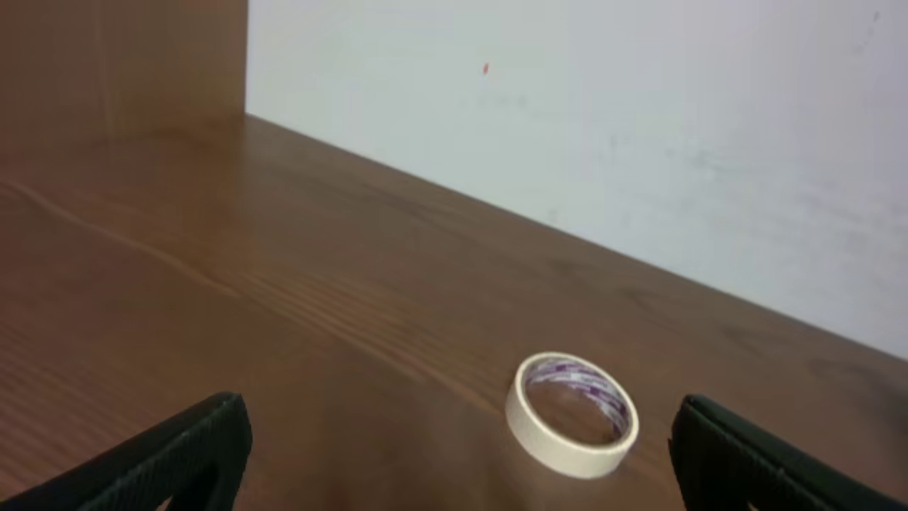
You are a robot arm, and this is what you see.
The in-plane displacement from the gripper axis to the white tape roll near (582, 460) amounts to 3in right and 7in down.
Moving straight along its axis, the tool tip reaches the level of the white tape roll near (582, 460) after 5in.
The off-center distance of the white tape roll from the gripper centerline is 3in right.
